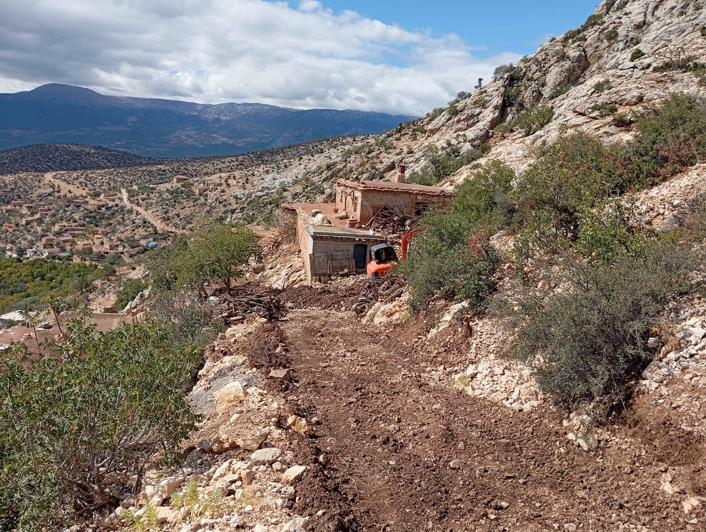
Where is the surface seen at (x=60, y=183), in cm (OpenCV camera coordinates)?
(-5608, -1580, 7931)

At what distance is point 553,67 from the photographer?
34.4 m

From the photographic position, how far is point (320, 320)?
1302 centimetres

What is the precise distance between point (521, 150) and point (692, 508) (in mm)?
21643

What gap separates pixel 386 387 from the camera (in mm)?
8172

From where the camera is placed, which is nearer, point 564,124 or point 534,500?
point 534,500

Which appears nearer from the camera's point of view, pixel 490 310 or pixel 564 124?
pixel 490 310

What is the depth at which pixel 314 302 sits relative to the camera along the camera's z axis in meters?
14.9

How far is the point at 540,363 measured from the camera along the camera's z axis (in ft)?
23.8

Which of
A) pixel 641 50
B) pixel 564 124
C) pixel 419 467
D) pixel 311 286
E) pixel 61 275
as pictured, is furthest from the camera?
pixel 61 275

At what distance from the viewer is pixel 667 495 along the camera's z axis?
4.48m

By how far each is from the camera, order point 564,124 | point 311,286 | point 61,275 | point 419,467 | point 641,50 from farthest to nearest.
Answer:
point 61,275
point 641,50
point 564,124
point 311,286
point 419,467

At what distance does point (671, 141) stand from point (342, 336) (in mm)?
10804

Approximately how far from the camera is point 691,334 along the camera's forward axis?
19.3 feet

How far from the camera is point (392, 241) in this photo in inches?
662

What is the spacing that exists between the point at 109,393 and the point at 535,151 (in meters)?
18.6

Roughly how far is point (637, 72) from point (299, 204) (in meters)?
20.4

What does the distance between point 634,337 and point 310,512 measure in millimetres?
5295

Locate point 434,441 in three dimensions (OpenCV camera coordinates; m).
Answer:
(1.24, 2.66, 6.27)

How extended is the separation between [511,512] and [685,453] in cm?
215

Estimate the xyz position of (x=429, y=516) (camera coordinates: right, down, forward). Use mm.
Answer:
(876, 2887, 4770)

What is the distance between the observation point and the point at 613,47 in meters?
31.4

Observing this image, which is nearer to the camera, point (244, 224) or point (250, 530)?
point (250, 530)
